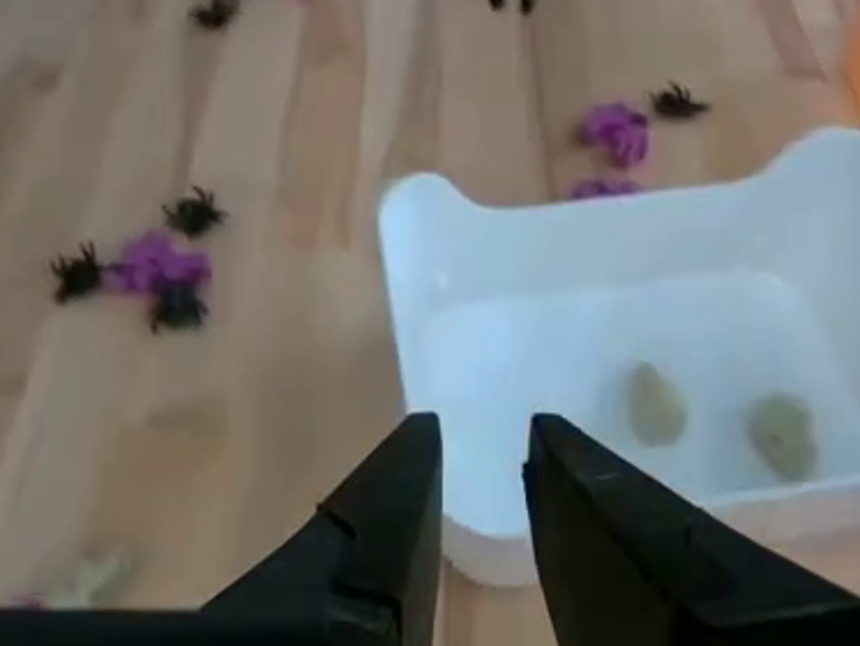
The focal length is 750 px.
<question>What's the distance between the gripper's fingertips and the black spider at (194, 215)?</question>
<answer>The separation between the fingertips and the black spider at (194, 215) measures 29.4 centimeters.</answer>
